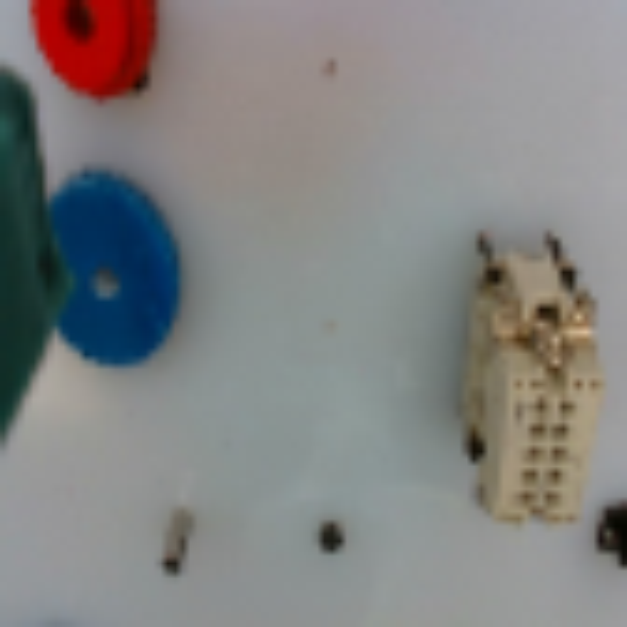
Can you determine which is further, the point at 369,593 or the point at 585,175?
the point at 369,593

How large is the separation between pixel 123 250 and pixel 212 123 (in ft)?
0.22

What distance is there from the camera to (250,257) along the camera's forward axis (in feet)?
0.78

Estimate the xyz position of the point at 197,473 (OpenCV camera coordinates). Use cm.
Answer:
(-6.1, 8.3, 28.1)

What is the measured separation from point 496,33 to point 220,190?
0.416 ft

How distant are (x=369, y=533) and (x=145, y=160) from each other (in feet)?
0.70

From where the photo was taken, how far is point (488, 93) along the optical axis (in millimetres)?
205

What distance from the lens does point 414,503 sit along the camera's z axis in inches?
10.92

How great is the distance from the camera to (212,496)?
28.4 centimetres

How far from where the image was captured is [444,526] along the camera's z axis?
0.922 ft

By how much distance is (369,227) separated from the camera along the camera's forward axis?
23.5 centimetres

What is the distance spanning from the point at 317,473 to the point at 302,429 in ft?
0.09

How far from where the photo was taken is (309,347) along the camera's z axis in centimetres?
25.3

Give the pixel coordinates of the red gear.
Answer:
(100, 41)

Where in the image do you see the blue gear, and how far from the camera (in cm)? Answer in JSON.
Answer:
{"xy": [115, 264], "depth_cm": 23.9}

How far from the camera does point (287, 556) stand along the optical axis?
0.957 feet

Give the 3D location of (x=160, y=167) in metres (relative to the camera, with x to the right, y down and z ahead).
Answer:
(-0.066, -0.061, 0.228)
